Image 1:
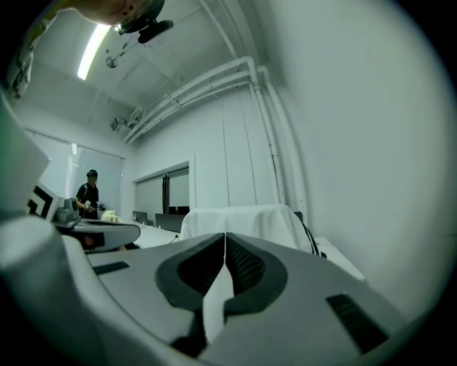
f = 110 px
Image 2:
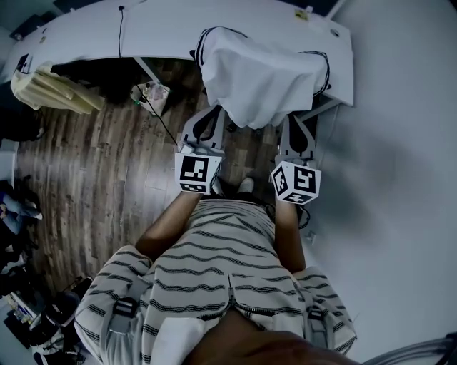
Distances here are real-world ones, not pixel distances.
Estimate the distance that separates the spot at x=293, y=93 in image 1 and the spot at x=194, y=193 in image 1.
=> 179 centimeters
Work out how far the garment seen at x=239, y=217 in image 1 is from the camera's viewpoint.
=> 22 centimeters
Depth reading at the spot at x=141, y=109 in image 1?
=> 167 centimeters
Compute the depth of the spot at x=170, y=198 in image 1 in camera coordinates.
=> 181 centimeters
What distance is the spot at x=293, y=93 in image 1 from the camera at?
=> 98 centimeters
